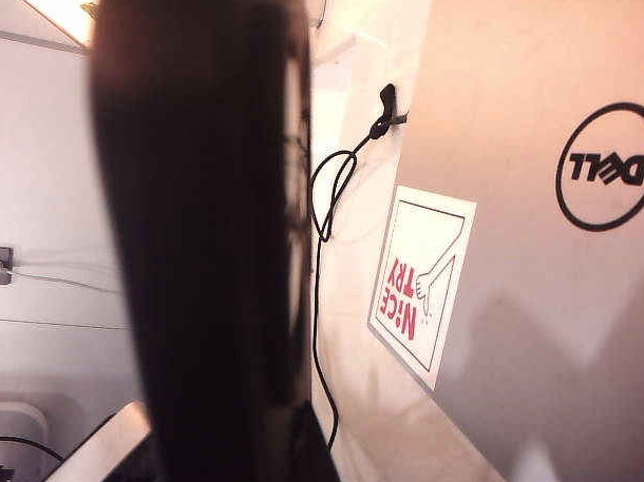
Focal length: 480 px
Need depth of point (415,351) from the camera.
around 249 millimeters
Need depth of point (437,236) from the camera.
around 242 millimeters
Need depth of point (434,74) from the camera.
around 271 millimeters
